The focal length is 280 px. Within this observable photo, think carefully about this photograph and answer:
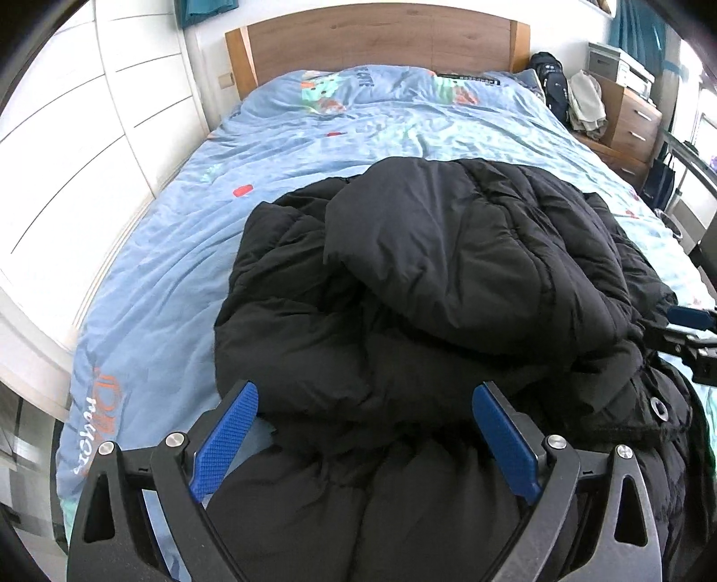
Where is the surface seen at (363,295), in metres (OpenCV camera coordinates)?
(-0.001, -0.008, 0.218)

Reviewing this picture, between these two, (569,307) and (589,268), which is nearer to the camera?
(569,307)

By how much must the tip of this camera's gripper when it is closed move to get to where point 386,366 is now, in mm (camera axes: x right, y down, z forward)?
(14, 4, 40)

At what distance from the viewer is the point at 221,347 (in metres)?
0.21

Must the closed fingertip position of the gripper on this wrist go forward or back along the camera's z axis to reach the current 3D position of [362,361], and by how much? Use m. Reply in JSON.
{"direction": "forward", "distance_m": 0.050}

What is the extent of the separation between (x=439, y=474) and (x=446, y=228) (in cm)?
17.3

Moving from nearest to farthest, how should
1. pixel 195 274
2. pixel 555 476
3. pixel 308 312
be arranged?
pixel 555 476
pixel 308 312
pixel 195 274

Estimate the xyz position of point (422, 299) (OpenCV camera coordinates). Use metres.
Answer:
(0.034, -0.003, 0.158)

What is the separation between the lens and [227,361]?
19.4cm

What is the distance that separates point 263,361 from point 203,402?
0.13m

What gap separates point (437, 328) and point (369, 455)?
0.10m

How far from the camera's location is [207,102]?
1.09 meters

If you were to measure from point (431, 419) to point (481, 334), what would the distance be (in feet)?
0.21

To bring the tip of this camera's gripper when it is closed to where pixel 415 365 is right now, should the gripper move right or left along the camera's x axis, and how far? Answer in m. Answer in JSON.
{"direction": "right", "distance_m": 0.031}

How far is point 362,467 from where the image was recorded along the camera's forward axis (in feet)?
0.57

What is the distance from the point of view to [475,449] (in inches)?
6.45

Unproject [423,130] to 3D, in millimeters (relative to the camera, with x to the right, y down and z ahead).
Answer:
(156, -461, 612)

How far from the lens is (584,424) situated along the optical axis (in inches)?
5.56

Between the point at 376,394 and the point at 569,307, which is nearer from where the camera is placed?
the point at 569,307

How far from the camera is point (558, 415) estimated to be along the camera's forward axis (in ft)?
0.50

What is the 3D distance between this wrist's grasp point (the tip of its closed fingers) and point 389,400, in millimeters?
45

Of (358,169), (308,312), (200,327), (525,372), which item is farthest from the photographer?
(358,169)

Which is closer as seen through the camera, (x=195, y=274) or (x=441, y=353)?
(x=441, y=353)

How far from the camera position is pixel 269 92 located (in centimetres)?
84.8

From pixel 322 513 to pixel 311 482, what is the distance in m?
0.03

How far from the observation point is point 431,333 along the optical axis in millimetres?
159

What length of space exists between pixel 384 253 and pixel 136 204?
1098mm
